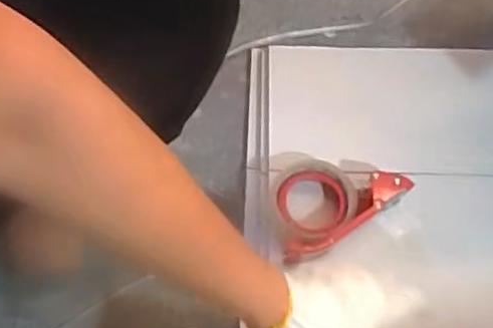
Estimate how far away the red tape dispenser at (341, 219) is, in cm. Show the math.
Opposite edges: (283, 261), (405, 175)
True span: about 15.7 cm
Span in pixels = sqrt((405 - 283)^2 + (261 - 175)^2) = 149 px
Focal length: about 640 px
Depth = focal length * true span / span in pixels = 640 * 15.7 / 149 = 67.4 cm
